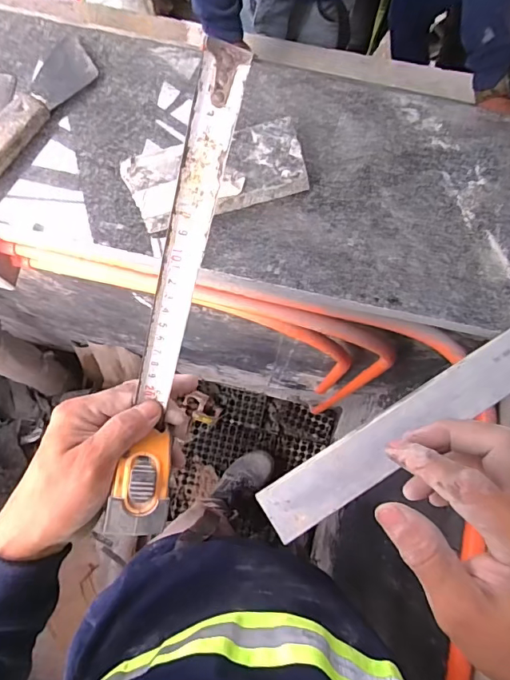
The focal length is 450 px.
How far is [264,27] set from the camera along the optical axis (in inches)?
38.27

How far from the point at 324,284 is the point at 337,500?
6.86 inches

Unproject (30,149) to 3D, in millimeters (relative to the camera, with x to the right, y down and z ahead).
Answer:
(-200, -169, 414)

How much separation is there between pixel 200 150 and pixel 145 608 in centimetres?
37.8

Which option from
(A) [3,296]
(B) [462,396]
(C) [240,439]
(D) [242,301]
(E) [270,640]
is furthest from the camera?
(C) [240,439]

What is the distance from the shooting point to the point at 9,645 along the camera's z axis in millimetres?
287

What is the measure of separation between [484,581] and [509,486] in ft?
0.154

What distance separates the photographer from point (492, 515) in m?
0.203

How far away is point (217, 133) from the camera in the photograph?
0.229 meters

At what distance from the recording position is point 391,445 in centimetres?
24.2

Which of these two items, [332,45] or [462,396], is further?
[332,45]

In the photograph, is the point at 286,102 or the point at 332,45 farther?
the point at 332,45

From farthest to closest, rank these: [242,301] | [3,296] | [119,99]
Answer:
[3,296] > [242,301] > [119,99]

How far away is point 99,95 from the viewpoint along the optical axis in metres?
0.425

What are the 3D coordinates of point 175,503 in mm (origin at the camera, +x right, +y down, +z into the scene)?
(-253, 519, 1405)

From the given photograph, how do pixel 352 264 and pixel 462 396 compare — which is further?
pixel 352 264

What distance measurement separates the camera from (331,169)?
1.346 feet

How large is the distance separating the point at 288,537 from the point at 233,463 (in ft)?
3.775

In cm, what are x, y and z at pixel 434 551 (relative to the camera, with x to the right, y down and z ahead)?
(8.7, 10.3, 21.5)

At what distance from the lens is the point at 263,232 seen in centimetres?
39.6

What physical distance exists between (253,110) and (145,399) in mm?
282

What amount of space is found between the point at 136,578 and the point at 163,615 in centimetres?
9.7

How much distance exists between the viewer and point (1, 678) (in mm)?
285
